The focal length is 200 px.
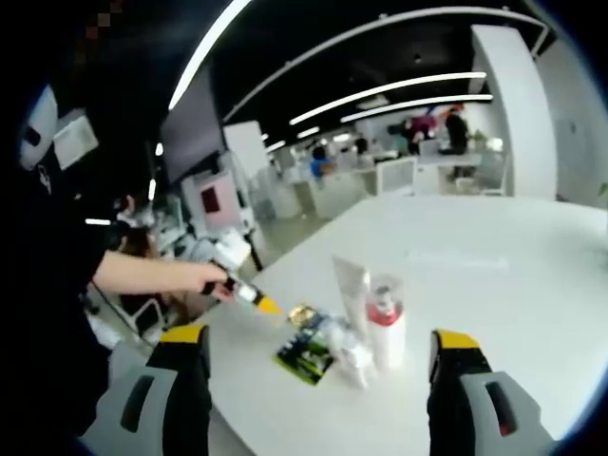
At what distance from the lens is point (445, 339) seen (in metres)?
0.078

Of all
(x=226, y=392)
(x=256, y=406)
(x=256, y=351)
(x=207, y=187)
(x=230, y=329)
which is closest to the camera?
(x=256, y=406)

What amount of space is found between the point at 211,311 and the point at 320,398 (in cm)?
45.1

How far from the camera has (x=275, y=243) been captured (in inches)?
119.87

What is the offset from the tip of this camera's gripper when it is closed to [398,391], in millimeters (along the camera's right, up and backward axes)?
(109, -169, -85)

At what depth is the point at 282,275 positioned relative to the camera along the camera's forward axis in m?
0.632

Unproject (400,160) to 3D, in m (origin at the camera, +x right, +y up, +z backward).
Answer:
(0.745, 0.689, -1.584)

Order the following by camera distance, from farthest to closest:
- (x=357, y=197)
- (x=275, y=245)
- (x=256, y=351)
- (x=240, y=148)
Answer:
(x=240, y=148) → (x=275, y=245) → (x=357, y=197) → (x=256, y=351)

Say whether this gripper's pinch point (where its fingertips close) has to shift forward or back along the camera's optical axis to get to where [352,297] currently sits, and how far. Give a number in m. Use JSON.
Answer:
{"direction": "forward", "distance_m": 0.126}

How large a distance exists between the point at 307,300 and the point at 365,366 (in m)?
0.289

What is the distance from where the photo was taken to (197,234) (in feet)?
4.718

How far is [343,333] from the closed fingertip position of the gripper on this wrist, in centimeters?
12.2

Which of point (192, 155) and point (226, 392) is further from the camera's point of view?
point (192, 155)

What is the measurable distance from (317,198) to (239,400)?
298.9 centimetres

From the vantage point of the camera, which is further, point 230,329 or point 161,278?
point 230,329

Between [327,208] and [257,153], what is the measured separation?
101.13 inches

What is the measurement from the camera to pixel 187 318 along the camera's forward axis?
1.380m

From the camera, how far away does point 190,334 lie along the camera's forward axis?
0.268ft

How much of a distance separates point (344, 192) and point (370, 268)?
2.375m

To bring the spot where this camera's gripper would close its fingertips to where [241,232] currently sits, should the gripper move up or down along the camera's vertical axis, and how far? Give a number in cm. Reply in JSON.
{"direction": "up", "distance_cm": 7.7}

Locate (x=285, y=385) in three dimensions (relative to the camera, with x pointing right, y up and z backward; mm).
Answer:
(-53, -252, -275)

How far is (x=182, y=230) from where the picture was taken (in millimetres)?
1239

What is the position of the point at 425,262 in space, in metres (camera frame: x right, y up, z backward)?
(0.286, -0.065, -0.474)

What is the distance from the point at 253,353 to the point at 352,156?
397.1 centimetres

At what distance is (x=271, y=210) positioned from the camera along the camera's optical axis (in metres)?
4.178

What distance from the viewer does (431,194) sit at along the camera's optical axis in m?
2.061

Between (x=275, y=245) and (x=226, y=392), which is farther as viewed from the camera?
(x=275, y=245)
